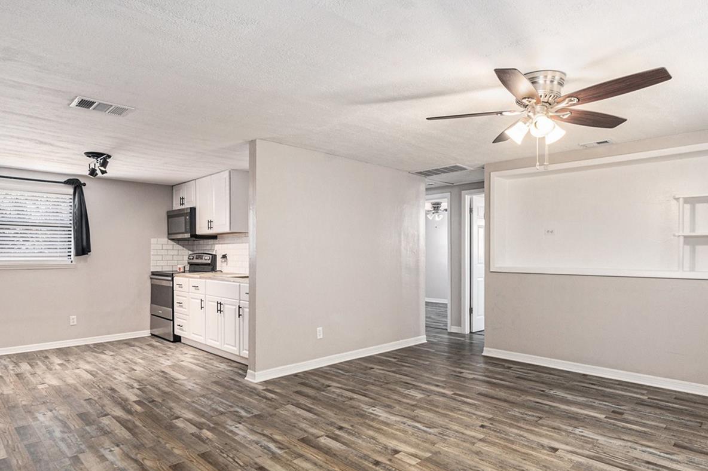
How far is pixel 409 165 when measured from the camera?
227 inches

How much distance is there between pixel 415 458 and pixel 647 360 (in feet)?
9.53

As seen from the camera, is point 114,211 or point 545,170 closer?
point 545,170

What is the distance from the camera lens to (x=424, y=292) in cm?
637

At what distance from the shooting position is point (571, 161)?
5020 mm

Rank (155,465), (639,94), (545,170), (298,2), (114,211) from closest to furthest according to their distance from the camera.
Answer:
(298,2), (155,465), (639,94), (545,170), (114,211)

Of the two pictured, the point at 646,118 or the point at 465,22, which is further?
the point at 646,118

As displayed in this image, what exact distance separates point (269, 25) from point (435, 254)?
350 inches

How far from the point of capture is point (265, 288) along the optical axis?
179 inches

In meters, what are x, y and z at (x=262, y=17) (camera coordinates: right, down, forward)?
(-0.43, -1.02, 2.28)

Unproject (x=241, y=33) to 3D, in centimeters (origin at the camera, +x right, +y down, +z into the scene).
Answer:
(-57, -101, 243)

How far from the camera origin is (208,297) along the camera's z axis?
5607 mm

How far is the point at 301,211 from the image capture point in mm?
4925

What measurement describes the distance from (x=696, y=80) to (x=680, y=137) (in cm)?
148

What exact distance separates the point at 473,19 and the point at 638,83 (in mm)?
964

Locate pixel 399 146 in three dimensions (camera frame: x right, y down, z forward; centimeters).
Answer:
(45, -88, 479)

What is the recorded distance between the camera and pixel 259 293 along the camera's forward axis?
4.52 meters

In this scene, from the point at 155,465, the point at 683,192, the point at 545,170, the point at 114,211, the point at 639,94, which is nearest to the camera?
the point at 155,465

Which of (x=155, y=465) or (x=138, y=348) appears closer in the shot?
(x=155, y=465)

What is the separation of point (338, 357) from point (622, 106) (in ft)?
11.6

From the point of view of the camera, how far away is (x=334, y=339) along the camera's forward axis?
17.0 feet

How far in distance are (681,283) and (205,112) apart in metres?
4.37

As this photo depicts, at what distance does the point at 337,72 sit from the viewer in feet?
9.57
